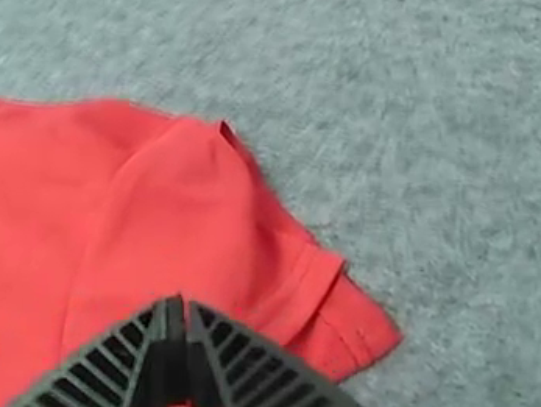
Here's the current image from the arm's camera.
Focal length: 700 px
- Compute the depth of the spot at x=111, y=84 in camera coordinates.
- 37.9 centimeters.
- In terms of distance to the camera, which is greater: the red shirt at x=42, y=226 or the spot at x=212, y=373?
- The red shirt at x=42, y=226.
